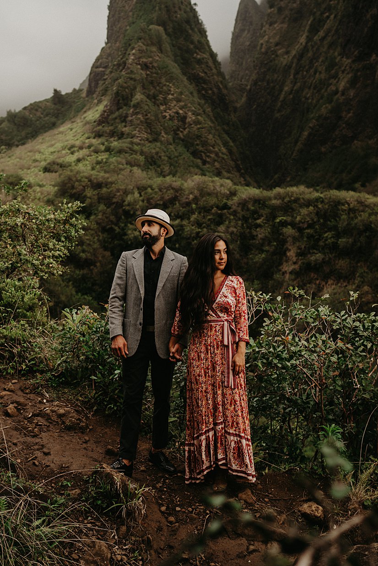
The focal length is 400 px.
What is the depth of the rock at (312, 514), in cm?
259.2
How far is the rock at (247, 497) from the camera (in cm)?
280.3
